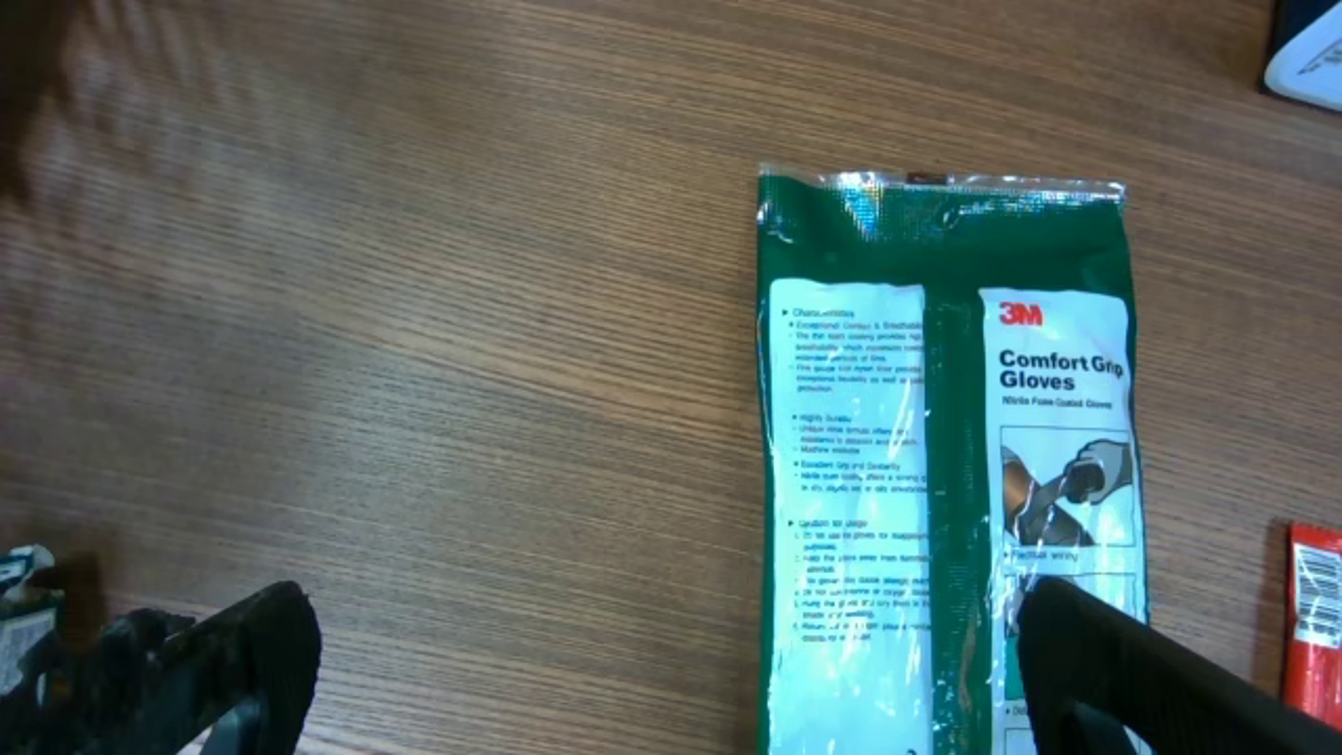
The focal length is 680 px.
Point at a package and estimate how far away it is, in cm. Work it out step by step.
Location: (948, 328)
Endpoints: (769, 462), (1138, 460)
Apparent size = √((1138 - 769)² + (462 - 460)²) = 369 px
Actual size ≈ 12.7 cm
Distance from the camera = focal length · actual size / apparent size = 680 · 12.7 / 369 = 23.4 cm
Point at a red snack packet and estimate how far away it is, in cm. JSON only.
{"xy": [1311, 693], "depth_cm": 22.8}
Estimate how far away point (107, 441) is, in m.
0.223
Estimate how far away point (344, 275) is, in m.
0.234
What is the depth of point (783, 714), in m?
0.210
